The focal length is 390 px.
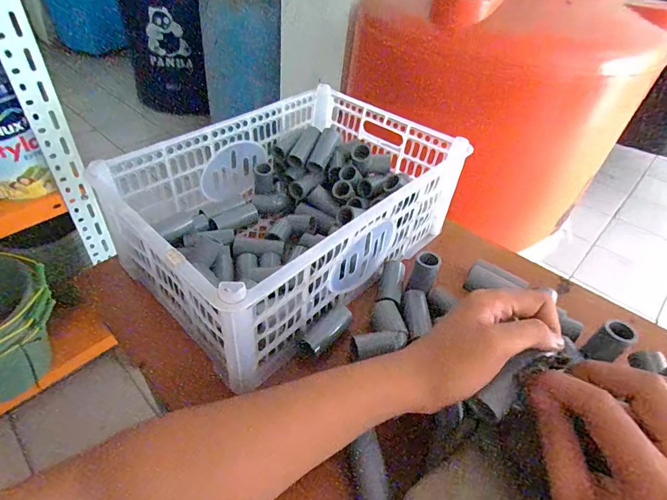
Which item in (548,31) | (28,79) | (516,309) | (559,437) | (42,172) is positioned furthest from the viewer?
(548,31)

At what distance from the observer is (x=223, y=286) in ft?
0.962

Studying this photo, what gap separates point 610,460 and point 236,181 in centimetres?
51.0

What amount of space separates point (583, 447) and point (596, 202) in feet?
6.631

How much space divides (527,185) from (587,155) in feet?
0.467

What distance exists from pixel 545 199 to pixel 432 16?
526 millimetres

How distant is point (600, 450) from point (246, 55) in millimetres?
2017

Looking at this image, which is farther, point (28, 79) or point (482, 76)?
point (482, 76)

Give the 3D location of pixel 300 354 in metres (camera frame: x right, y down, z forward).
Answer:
(-0.038, 0.113, 0.418)

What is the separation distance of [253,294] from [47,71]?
60.7 centimetres

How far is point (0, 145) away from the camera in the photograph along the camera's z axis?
0.602 m

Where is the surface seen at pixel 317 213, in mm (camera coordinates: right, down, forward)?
(-26, -52, 552)

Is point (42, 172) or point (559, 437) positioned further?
point (42, 172)

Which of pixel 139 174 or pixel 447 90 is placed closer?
pixel 139 174

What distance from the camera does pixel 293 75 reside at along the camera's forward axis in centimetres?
143.8

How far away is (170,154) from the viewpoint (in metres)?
0.469

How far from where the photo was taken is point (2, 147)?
0.606 m

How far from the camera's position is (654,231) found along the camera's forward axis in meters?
1.935

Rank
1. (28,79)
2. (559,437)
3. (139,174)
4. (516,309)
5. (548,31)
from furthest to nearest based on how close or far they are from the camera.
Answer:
(548,31), (28,79), (139,174), (516,309), (559,437)

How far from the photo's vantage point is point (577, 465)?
0.275 metres

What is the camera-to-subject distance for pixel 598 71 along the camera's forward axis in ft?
2.869

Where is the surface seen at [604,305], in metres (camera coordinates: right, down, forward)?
(0.341, 0.070, 0.527)

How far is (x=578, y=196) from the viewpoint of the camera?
3.503 feet
